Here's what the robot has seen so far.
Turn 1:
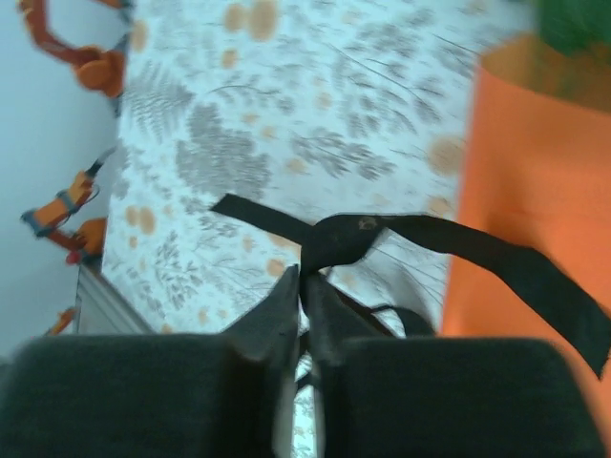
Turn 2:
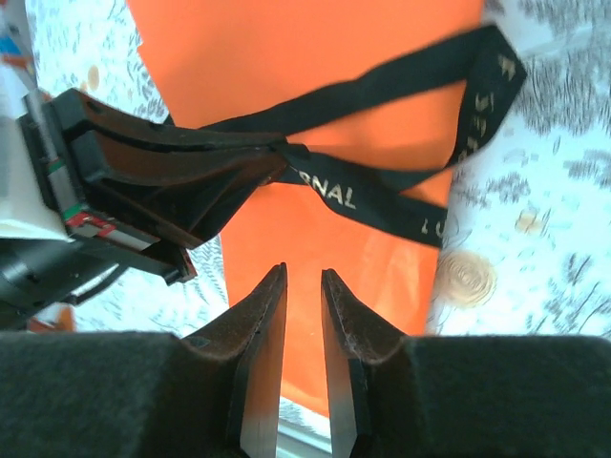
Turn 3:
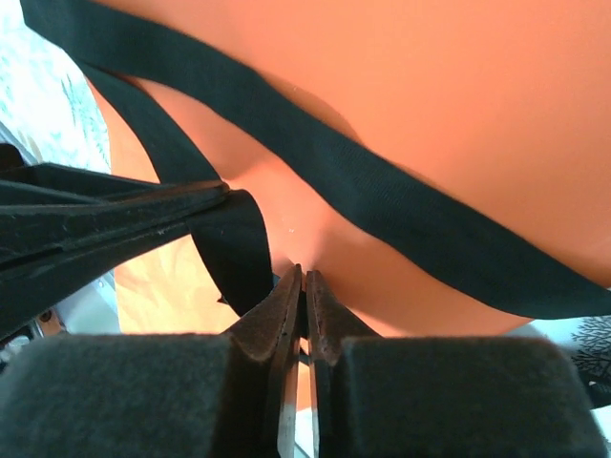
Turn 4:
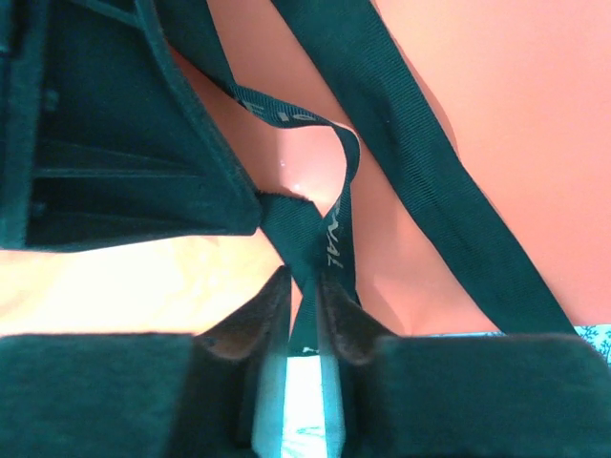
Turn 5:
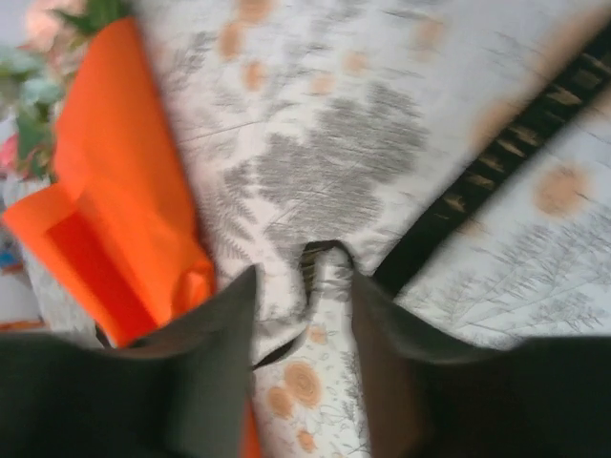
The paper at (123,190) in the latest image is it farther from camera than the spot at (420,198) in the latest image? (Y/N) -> Y
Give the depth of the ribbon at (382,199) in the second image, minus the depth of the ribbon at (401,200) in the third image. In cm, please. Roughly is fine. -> 11 cm
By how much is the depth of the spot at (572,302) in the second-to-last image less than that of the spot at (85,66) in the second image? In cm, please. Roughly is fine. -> 40 cm
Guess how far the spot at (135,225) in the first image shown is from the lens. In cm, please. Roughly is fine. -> 54 cm
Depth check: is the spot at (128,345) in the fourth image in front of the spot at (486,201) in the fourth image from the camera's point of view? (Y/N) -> Y
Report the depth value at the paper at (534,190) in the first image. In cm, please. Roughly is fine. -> 18 cm
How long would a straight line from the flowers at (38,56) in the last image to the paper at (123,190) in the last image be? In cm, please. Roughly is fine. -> 23 cm
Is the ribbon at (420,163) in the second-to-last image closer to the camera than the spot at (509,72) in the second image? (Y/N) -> Y
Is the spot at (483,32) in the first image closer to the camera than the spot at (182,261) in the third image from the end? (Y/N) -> N
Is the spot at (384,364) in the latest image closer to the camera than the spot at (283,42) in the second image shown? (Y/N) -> Y
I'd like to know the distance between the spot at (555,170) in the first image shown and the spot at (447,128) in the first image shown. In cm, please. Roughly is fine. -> 11 cm
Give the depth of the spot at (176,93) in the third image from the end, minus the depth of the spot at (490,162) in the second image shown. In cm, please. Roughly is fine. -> -7 cm
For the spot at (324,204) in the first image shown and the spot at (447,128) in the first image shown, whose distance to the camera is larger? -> the spot at (324,204) in the first image shown
